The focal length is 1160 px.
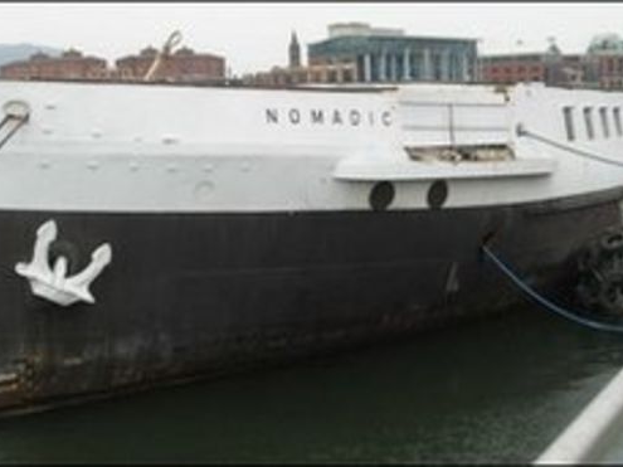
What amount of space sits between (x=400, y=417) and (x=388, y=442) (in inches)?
33.7

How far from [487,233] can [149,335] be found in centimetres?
497

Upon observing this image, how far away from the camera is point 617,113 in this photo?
66.3ft

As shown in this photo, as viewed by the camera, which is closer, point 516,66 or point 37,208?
point 37,208

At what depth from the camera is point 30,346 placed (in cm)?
1158

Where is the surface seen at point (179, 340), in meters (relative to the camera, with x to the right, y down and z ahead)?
(-1.41, 1.14, 12.36)

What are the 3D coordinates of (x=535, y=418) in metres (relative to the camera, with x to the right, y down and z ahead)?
(2.30, 1.90, 11.78)

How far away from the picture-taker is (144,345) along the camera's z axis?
12.1 metres

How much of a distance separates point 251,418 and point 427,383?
94.3 inches

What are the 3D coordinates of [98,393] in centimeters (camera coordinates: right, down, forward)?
(-220, 165, 1202)

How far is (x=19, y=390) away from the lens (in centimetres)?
1158

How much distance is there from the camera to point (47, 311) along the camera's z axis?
1165cm

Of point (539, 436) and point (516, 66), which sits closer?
point (539, 436)

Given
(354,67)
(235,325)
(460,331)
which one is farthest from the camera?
(354,67)

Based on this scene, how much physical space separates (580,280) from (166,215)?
7.79 metres

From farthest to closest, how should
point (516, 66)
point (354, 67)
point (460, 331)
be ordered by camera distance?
point (516, 66) > point (354, 67) > point (460, 331)

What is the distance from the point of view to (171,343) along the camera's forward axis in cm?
1230

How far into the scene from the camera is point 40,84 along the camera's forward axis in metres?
11.8

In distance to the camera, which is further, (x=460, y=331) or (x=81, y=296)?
(x=460, y=331)

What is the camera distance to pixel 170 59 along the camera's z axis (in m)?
15.8

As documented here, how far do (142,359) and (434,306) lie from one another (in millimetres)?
4076

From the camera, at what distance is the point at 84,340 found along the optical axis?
38.8ft

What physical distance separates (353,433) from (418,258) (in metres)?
3.35
